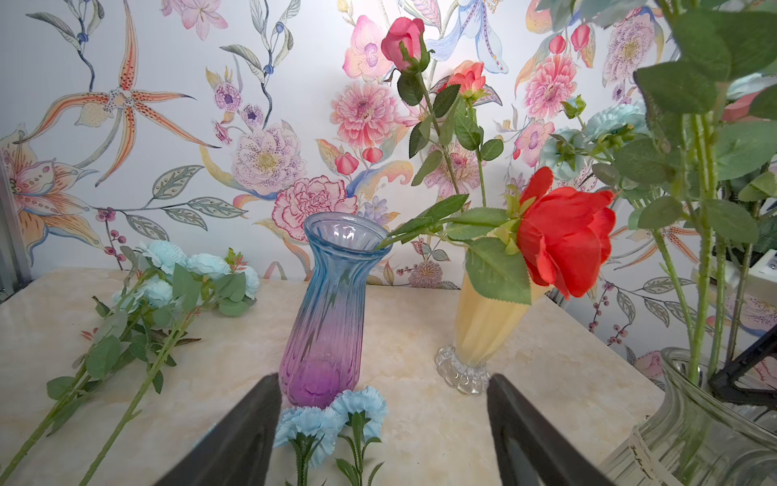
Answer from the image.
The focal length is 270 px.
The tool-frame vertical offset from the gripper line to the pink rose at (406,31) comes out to 5.7 in up.
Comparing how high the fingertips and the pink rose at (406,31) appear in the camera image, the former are lower.
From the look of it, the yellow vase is 14.8 in from the camera.
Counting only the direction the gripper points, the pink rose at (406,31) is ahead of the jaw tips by 13.0 in.
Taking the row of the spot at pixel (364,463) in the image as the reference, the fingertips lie above it.
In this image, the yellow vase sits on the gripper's right.
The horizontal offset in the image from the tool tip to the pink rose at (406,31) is 1.0 in to the right.
